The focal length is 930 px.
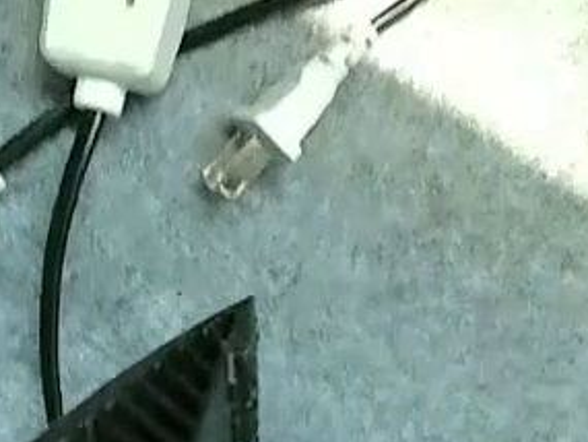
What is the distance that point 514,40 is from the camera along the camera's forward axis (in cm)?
23.4

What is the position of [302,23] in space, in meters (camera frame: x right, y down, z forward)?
(0.002, -0.049, 0.232)

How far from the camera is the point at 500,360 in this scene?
233 millimetres

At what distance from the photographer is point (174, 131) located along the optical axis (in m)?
0.231

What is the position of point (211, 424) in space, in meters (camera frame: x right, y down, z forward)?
(-0.010, 0.024, 0.110)

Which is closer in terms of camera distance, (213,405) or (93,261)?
(213,405)

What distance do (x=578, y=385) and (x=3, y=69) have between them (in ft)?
0.541

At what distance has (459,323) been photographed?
0.233 m

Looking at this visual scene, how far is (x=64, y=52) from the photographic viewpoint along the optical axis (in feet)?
0.705

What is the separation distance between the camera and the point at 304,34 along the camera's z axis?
0.763 feet

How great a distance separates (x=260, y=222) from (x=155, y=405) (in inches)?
4.90

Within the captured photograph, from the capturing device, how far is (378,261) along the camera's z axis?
0.232 m

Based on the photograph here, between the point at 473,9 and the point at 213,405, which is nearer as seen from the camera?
the point at 213,405

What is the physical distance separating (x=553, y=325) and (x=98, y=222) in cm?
11.6

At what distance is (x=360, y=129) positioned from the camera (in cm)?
23.2

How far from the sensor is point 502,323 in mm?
233

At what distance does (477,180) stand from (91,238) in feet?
0.318

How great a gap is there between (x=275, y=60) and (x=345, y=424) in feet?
0.302

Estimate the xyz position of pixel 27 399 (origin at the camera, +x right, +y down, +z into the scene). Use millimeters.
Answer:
(-64, 43, 228)

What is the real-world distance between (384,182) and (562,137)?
0.047 m
